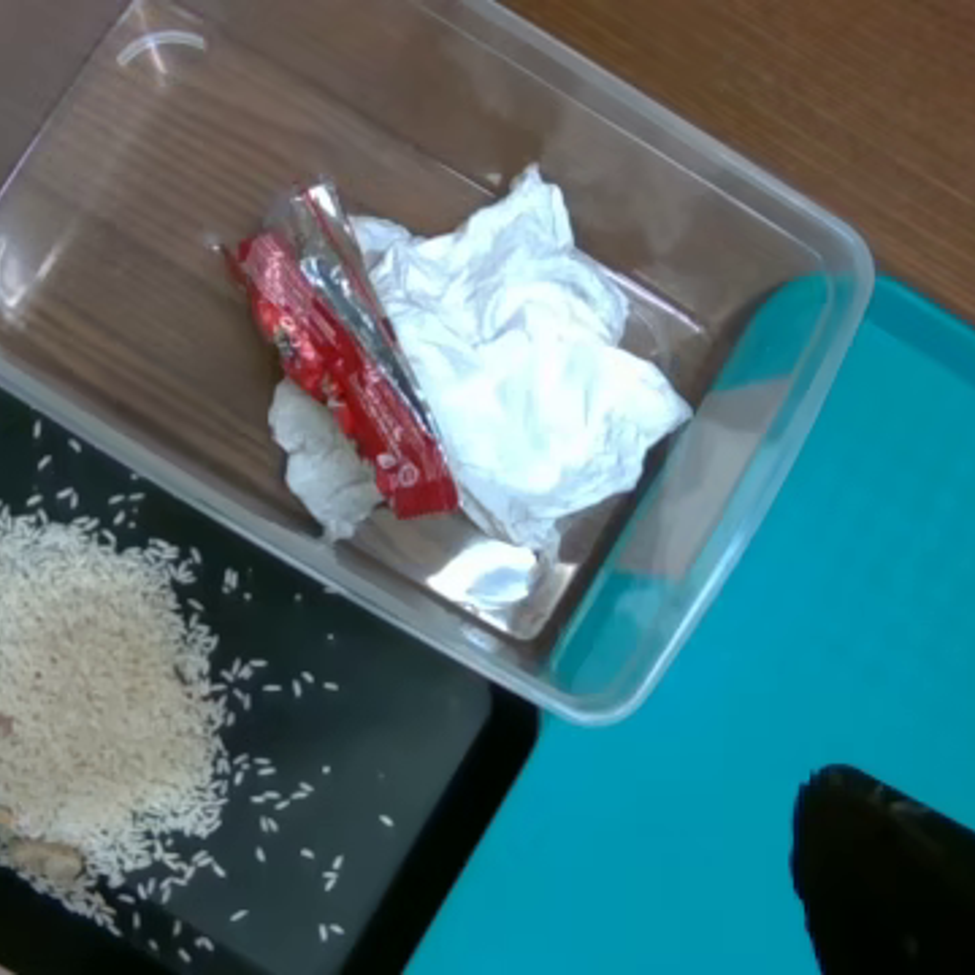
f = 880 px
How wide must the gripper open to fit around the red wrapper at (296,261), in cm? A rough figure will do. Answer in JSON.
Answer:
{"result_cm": 4}
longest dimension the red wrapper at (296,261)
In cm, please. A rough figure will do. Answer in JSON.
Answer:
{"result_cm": 12}
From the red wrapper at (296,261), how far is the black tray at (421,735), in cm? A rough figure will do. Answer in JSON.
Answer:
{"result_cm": 20}
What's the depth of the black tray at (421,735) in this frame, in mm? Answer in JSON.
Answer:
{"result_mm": 363}
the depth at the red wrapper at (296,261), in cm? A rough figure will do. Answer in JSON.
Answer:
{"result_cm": 32}
